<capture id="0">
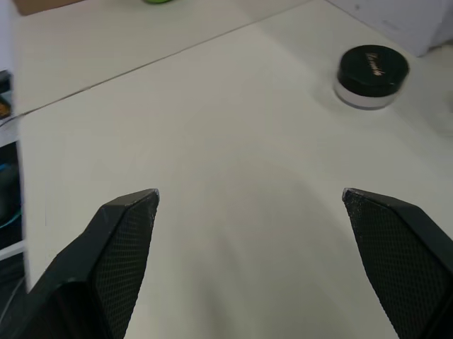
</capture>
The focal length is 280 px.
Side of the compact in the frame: right.
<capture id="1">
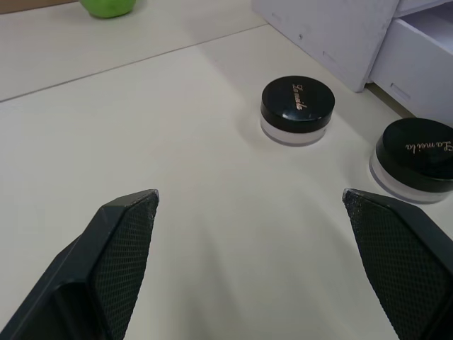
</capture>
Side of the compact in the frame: right.
